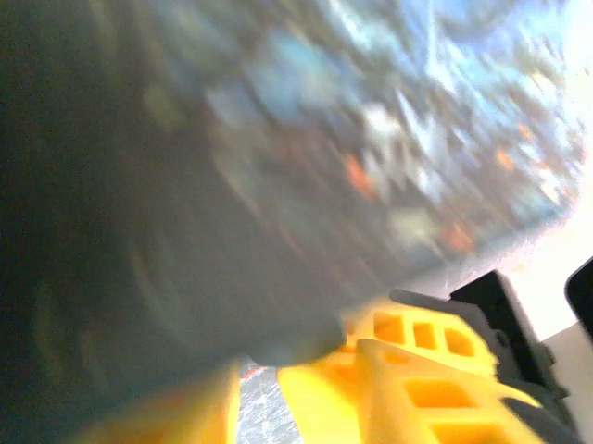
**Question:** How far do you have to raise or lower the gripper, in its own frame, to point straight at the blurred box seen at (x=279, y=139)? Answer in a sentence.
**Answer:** Viewed through the wrist-mounted camera, the blurred box seen at (x=279, y=139) is displaced vertically from the gripper's boresight by 39 millimetres up.

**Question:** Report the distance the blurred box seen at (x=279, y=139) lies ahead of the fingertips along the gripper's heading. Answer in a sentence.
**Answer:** The blurred box seen at (x=279, y=139) lies ahead of the gripper tips, along the gripper axis, by 73 millimetres.

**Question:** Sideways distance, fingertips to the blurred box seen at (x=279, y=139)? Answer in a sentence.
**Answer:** Centering the tool tip on the blurred box seen at (x=279, y=139) calls for a sideways translation of 7 millimetres left.

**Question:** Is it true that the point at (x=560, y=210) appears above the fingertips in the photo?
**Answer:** Yes.

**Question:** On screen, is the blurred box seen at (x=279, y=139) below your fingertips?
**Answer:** No.

